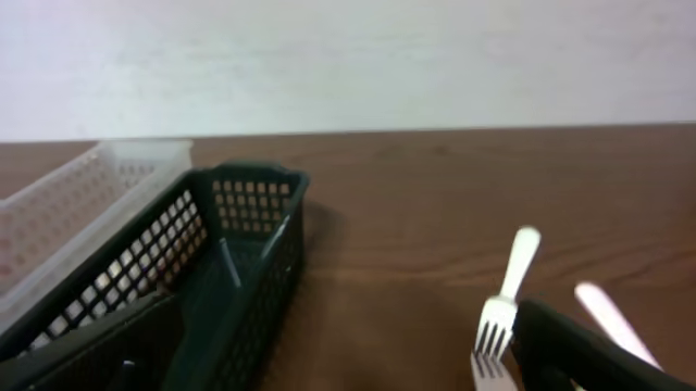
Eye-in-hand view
- What's the as-the-crow-flies distance from the fork at column 506, row 293 to pixel column 90, row 128? (Unit: cm) A rough figure will do. Spell it out.
- seventy-three centimetres
- Depth estimate for the basket at column 219, row 284, please. (Unit: cm) A rough figure will do. Spell it out.
- thirty-four centimetres
- For pixel column 322, row 203 and the fork at column 506, row 293, how much farther from the camera is the first? (Unit: cm) A rough figure will do. Spell it out.
- fourteen centimetres
- What's the depth to pixel column 546, row 28? (Unit: cm) A rough figure will do. Spell it out.
- fifty centimetres
- Based on this photo, what's the distance between pixel column 197, row 335 and the basket at column 219, row 284? (Unit: cm) A rough figure will do. Spell it out.
- six centimetres
